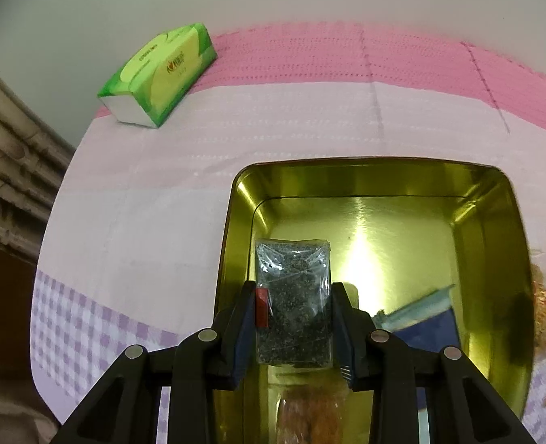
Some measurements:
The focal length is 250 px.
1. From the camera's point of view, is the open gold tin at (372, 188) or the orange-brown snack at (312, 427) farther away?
open gold tin
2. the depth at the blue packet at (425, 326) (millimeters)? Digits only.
111
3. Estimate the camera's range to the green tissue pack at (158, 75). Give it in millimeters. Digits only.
209
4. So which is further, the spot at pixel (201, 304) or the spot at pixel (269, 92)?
spot at pixel (269, 92)
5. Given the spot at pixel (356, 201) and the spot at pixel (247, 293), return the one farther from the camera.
spot at pixel (356, 201)
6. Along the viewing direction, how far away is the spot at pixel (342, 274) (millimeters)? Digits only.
147
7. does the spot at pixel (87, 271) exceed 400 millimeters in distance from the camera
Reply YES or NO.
NO.
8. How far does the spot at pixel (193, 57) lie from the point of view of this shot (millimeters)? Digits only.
238
